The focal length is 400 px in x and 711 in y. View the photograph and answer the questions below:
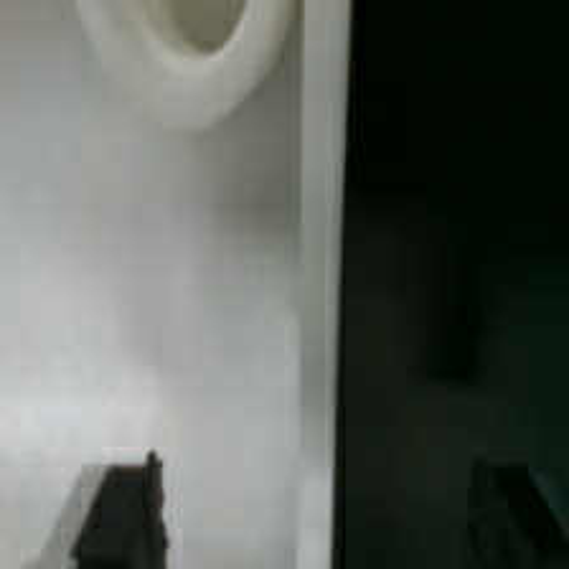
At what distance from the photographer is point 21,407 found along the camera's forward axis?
0.11m

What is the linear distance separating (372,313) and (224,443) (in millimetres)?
43

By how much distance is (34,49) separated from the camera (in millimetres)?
92

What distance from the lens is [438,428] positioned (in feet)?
0.34

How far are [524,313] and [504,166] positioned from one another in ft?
0.07

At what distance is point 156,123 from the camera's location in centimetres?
9.3

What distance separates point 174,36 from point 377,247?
0.174 feet

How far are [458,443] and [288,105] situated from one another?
0.211 feet

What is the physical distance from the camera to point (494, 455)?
10.2 cm

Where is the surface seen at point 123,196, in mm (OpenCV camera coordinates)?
(-40, -11, 98)

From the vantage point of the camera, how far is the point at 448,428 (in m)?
0.10

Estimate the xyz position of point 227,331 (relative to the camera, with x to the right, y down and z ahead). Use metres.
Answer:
(-0.016, 0.007, 0.102)

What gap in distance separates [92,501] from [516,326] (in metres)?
0.09

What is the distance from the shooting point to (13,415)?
113 mm

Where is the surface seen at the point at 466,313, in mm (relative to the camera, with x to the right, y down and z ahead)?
(42, 5, 96)

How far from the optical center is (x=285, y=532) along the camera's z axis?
0.11 metres

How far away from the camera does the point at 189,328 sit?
0.337ft
